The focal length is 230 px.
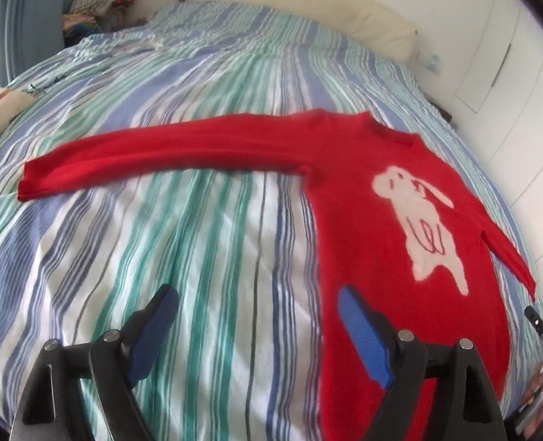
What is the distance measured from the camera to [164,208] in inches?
7.14

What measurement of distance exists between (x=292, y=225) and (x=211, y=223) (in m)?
0.07

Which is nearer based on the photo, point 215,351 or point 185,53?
point 215,351

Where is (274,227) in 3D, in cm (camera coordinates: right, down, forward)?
(0.3, 0.6, 20.0)

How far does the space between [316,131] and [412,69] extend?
1.85 metres

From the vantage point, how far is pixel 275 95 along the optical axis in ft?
1.26

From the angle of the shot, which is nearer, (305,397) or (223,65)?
(305,397)

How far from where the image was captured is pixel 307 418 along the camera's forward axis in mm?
112

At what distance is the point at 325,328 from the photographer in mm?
156

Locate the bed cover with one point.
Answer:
(145, 276)

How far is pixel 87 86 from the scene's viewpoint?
0.959 ft

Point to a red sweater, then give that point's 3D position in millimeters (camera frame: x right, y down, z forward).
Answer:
(367,215), at (103, -5, 238)

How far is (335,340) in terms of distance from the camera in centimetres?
15.0

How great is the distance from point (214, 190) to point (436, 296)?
0.25m

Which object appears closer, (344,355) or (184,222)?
(344,355)

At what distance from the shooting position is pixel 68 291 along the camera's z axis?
116 millimetres

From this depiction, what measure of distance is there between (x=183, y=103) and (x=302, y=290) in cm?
29.2

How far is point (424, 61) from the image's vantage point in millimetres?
1261

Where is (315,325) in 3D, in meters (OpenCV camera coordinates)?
(0.033, 0.076, 0.157)
